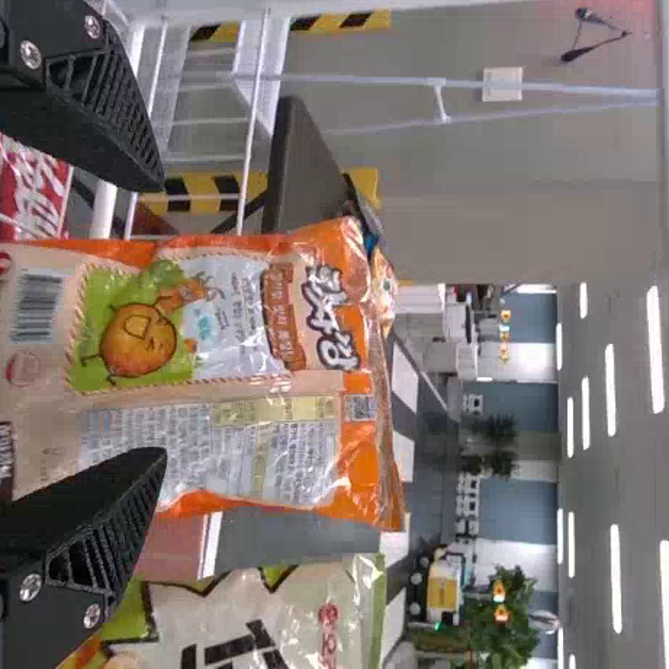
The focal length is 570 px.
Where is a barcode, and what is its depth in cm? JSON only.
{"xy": [37, 288], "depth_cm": 25.2}
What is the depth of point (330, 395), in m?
0.280
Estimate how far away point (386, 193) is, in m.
1.744
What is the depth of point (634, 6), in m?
1.666
